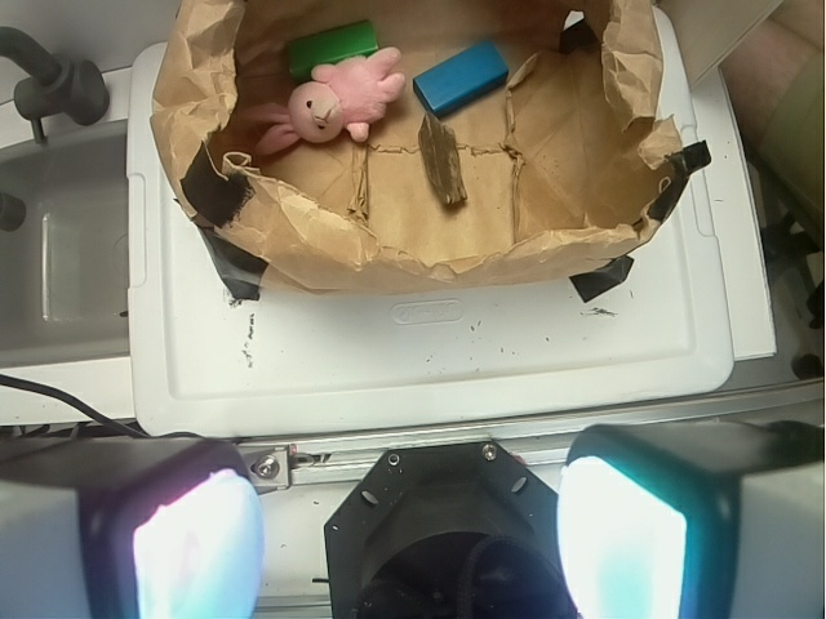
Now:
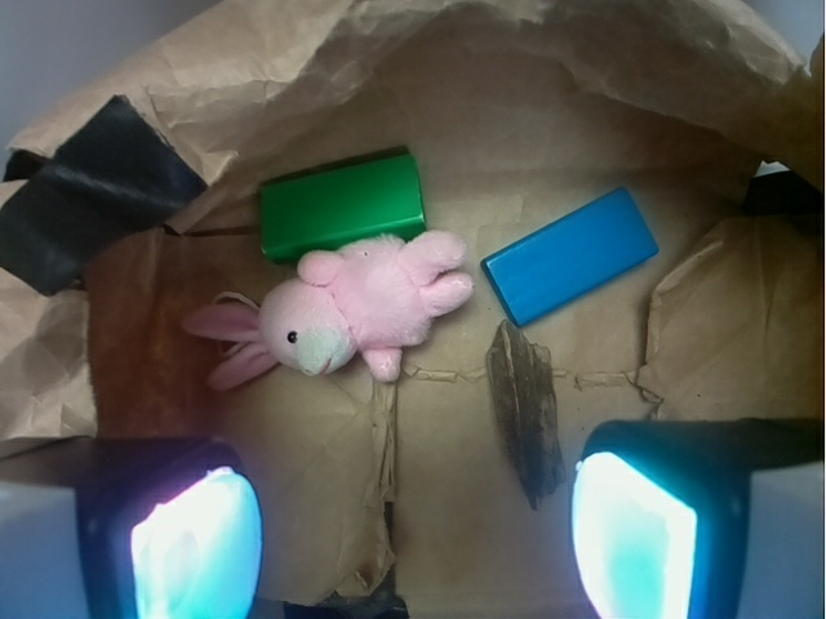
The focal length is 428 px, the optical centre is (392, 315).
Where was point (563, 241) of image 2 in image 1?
[456, 66]
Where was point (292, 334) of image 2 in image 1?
[309, 102]
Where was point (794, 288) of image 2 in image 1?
[590, 87]
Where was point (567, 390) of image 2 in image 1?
[466, 156]
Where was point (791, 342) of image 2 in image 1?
[594, 118]
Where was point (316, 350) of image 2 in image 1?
[323, 105]
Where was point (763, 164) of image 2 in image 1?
[566, 21]
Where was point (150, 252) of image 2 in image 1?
hidden
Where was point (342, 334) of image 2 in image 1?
[336, 102]
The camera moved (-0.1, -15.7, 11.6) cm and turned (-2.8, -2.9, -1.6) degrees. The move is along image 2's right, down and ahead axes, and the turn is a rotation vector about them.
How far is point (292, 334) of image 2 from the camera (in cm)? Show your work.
In image 1: (309, 102)
Lens distortion: small
With the camera's turn undone = (309, 102) rotated by (2.8, 2.9, 1.6) degrees = (336, 75)
Disparity in y = 75 - 334 = -259 px
Pixels from centre = 75 - 315 = -240 px
Depth = (focal length · move down - pixels from centre · move ahead) / disparity = (428 · (-15.7) - (-240) · 11.6) / (-259) = (-6719.6 - (-2784)) / (-259) = -3935.6 / (-259) = 15.2 cm
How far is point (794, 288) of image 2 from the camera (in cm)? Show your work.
In image 1: (590, 87)
Lens distortion: too large to triangulate
Estimated depth ≈ 15.2 cm
